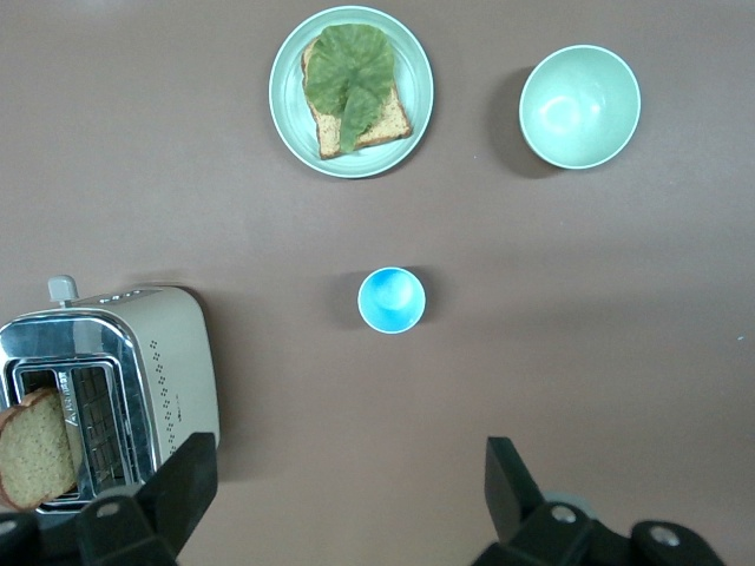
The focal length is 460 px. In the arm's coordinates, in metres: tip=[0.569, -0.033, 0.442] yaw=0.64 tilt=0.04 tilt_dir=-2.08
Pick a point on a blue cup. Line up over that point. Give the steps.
Blue cup: at (392, 294)
Where the gripper would land: (387, 300)
Offset right in the picture ≈ 0.006 m
Offset up in the picture ≈ 0.008 m
Picture right, in the arm's axes = (cos(yaw), sin(yaw)) = (cos(0.64), sin(0.64)) = (0.802, 0.597)
Picture up, in the arm's axes = (-sin(yaw), cos(yaw)) = (-0.597, 0.802)
Move = offset right × picture right + offset up × picture up = 0.006 × (0.802, 0.597) + 0.008 × (-0.597, 0.802) = (0.000, 0.010) m
Goal = tip + move = (0.569, -0.033) + (0.000, 0.010) = (0.569, -0.023) m
Length of the move = √(0.000² + 0.010²) = 0.010 m
Lined up before the move (within 0.02 m)? 0.010 < 0.02, so yes
